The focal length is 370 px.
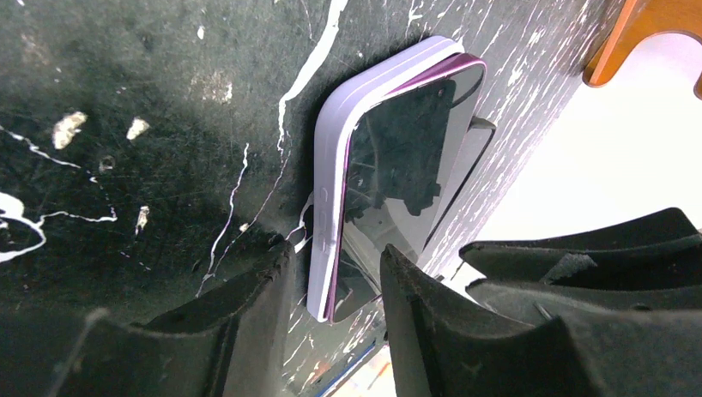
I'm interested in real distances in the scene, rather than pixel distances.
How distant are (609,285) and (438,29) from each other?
17.9 cm

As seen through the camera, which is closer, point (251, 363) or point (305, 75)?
point (251, 363)

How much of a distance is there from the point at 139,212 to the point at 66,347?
0.190ft

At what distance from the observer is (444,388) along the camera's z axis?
60 millimetres

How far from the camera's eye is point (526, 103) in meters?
0.37

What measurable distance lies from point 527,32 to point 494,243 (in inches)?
5.37

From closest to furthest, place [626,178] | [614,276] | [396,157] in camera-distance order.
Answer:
[396,157] < [614,276] < [626,178]

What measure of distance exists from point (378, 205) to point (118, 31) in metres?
0.11

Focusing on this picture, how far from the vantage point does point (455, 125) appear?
0.17 metres

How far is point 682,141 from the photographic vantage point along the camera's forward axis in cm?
66.2

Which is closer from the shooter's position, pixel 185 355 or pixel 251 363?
pixel 185 355

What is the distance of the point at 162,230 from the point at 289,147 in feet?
0.14

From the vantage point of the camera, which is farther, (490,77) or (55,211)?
(490,77)

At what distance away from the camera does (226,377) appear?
60mm

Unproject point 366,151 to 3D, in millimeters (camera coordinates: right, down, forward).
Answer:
(5, -15, 122)

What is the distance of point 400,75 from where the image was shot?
117mm

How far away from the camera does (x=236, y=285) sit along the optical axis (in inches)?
3.69

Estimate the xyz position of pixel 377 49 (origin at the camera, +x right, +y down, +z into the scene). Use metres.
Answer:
(0.008, -0.048, 0.120)

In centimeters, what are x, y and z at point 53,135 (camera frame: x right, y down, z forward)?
(-5.0, -1.1, 6.0)

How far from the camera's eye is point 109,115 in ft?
0.21

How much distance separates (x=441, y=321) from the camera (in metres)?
0.07

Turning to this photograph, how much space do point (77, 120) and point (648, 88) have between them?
2.842 feet

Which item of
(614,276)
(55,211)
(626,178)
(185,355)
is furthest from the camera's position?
(626,178)
